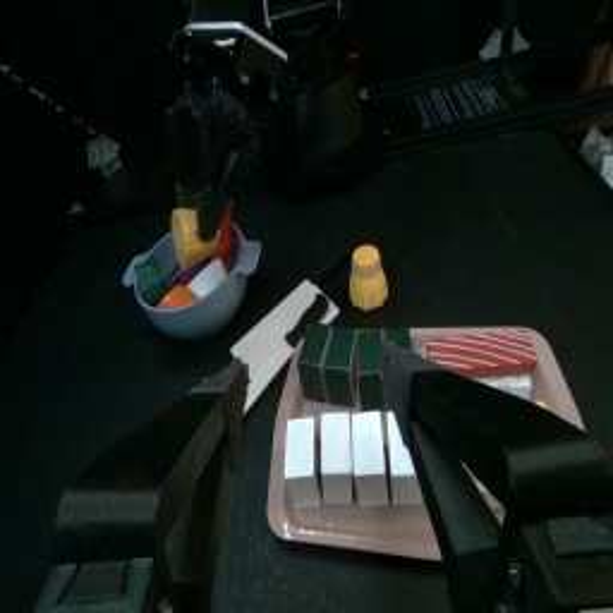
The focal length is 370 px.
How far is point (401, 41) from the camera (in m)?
0.695
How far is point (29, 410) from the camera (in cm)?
41.1
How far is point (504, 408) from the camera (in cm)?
8.8
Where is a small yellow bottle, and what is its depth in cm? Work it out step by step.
Location: (367, 276)
Opposite edges: (350, 277), (386, 277)
Size in pixels = 386 - 350 = 36 px
Physical size ≈ 3.6 cm
Depth = focal length * physical size / size in pixels = 370 * 3.6 / 36 = 37.0 cm
